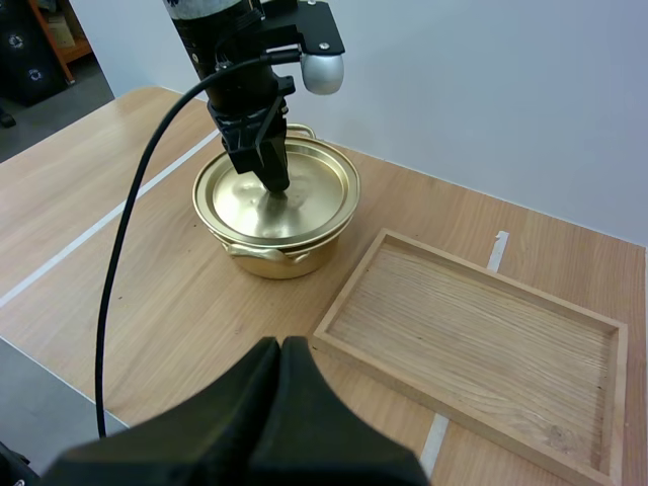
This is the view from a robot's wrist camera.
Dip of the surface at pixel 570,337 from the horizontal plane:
1 deg
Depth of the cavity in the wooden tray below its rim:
1.6 centimeters
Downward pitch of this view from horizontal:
49 deg
